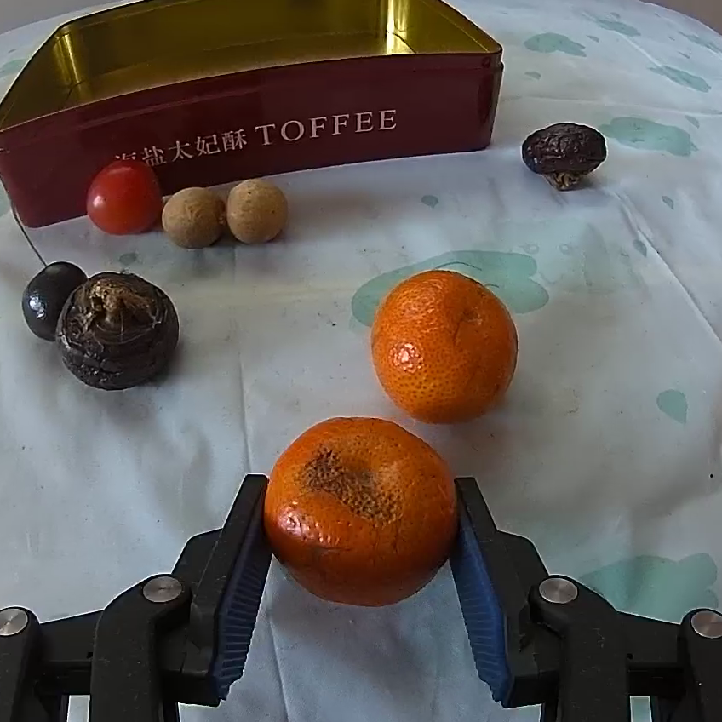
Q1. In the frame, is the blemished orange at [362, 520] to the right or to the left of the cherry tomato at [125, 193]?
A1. right

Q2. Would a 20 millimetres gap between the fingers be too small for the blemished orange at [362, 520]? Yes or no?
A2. yes

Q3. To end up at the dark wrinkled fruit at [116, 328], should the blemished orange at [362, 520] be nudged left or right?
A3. left

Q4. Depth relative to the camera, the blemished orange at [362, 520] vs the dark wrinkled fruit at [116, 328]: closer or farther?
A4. closer

